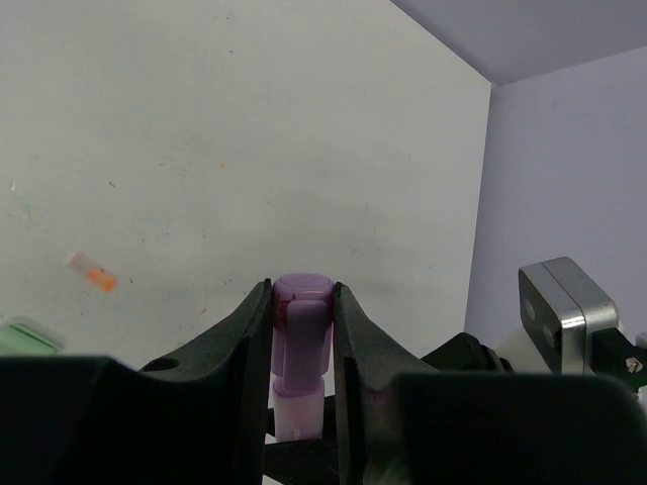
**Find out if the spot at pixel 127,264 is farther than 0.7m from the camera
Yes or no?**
no

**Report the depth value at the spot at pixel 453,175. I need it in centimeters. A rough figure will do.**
The depth is 68cm.

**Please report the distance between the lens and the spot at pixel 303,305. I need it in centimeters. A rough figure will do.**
About 14cm from the camera.

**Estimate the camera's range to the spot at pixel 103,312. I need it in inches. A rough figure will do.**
Close to 14in.

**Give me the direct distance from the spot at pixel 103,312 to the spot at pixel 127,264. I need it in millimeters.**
Close to 47mm.

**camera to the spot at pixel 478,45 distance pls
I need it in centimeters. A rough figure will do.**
Looks like 65cm.

